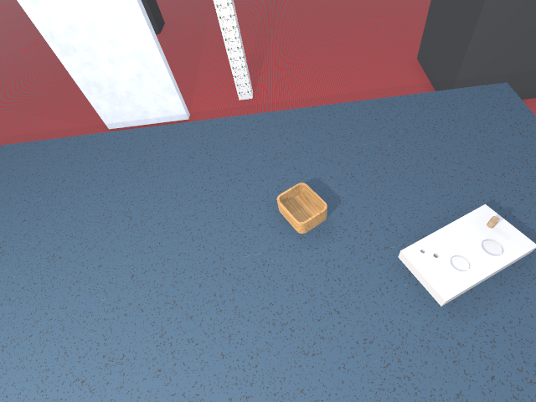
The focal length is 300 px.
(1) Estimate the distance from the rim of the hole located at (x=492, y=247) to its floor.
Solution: Approx. 0.4 centimeters.
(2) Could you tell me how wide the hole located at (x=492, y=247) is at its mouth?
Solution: Approx. 2.6 centimeters.
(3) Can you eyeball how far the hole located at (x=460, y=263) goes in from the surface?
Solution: Approx. 0.3 centimeters.
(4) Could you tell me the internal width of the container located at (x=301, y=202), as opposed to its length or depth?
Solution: Approx. 5.2 centimeters.
